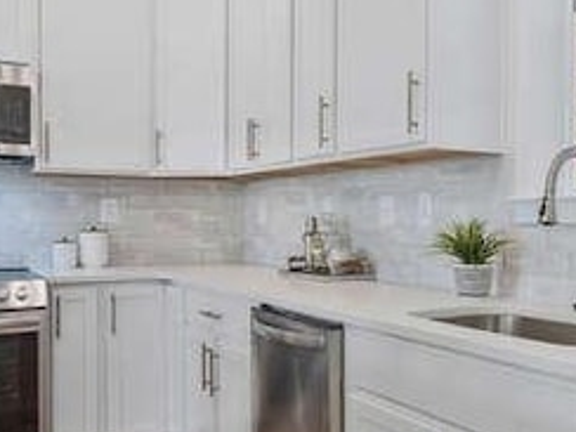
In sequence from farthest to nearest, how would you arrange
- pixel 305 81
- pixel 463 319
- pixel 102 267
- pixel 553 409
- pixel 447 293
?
1. pixel 102 267
2. pixel 305 81
3. pixel 447 293
4. pixel 463 319
5. pixel 553 409

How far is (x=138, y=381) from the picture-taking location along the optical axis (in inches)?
146

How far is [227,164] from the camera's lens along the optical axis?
407 cm

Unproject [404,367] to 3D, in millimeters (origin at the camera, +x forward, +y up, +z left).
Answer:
(1893, -374, -291)

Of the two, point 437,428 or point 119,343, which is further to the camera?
point 119,343

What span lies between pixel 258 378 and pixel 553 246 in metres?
1.08

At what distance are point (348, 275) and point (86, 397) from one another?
4.33 feet

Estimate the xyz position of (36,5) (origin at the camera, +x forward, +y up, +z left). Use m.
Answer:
(3.87, 0.95, 1.10)

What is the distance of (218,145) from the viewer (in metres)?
4.11

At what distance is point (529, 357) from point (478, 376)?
204mm

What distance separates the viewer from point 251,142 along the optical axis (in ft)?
12.4

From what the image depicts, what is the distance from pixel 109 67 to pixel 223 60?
1.74ft

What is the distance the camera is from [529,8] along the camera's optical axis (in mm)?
2346

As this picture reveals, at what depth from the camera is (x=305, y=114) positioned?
318cm

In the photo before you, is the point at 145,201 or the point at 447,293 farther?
the point at 145,201

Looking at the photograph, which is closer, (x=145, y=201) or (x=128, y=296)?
(x=128, y=296)

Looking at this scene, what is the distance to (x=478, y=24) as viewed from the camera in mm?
2420

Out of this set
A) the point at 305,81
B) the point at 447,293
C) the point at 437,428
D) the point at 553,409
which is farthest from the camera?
the point at 305,81

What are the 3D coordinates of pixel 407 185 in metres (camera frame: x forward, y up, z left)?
(2.98, 0.12, -0.47)

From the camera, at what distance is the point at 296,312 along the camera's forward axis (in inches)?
97.0

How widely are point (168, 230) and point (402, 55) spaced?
2.27m

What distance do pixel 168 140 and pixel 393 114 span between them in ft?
5.94

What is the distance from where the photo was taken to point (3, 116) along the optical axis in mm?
3753
